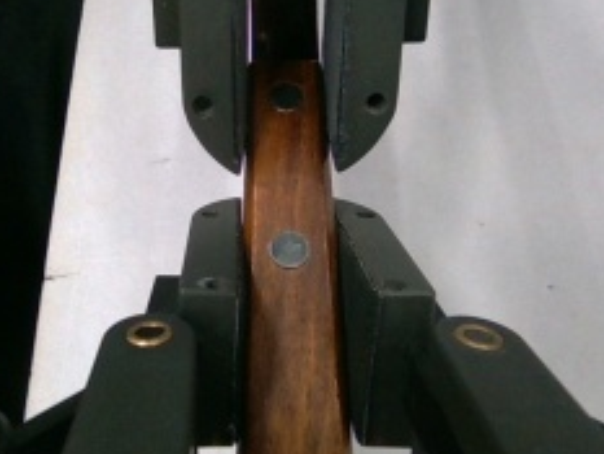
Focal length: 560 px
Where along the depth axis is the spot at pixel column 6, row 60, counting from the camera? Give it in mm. Approximately 222 mm.
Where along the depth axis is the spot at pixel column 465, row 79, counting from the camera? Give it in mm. Approximately 171 mm.
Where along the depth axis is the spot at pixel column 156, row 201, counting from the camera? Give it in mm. Approximately 155 mm.
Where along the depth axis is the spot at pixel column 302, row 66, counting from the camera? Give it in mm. Approximately 93 mm.
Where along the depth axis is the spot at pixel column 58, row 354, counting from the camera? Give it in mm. Approximately 139 mm.
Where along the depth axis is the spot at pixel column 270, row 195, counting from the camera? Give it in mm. Approximately 84 mm.
